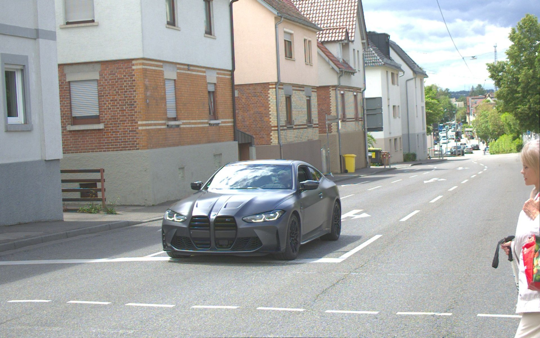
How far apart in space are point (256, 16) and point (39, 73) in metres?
22.1

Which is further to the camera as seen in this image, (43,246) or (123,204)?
(123,204)

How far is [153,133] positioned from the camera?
1119 inches

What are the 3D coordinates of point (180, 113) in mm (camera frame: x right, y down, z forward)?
(-2797, -1651, 30566)

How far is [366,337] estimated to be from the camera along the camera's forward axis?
314 inches

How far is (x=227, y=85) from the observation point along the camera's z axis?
115ft

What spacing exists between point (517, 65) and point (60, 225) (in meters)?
60.5

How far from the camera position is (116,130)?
2878 centimetres

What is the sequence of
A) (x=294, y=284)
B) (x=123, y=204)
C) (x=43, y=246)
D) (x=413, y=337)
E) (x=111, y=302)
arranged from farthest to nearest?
1. (x=123, y=204)
2. (x=43, y=246)
3. (x=294, y=284)
4. (x=111, y=302)
5. (x=413, y=337)

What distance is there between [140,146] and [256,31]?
15.8 meters

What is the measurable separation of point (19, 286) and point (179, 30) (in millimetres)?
19583

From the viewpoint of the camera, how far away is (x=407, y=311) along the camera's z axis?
9.20m

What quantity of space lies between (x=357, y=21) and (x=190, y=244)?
4807cm

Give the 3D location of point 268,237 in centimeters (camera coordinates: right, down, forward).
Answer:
(1, 97, 1307)

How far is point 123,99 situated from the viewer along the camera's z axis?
28.6m

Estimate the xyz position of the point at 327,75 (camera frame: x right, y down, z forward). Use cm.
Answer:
(343, -519, 5573)

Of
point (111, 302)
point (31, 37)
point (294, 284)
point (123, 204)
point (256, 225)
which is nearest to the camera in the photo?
point (111, 302)

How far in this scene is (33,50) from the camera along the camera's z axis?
2162 centimetres

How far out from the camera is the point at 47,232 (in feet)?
62.4

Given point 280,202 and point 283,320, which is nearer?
point 283,320

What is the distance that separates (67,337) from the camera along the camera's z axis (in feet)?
26.8

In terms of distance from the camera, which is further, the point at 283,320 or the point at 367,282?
the point at 367,282

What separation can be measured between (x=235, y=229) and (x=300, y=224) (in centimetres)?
110
